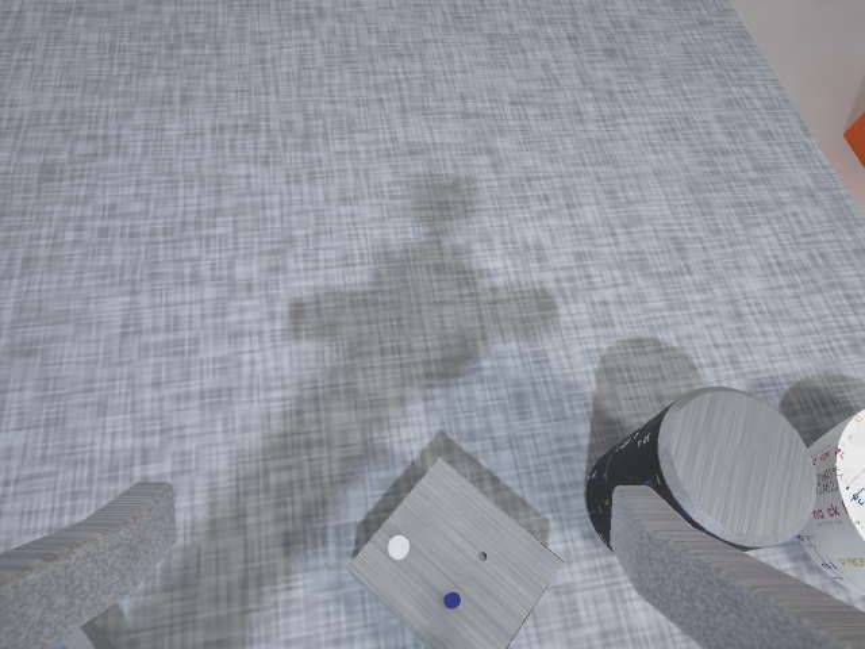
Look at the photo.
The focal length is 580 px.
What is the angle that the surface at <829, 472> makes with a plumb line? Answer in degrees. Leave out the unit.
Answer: 2
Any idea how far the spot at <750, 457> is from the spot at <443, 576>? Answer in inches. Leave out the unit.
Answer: 6
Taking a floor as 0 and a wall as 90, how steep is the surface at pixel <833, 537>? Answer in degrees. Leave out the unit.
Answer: 83
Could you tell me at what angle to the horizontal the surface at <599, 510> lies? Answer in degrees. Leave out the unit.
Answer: 90
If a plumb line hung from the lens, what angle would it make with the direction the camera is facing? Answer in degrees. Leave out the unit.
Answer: 28
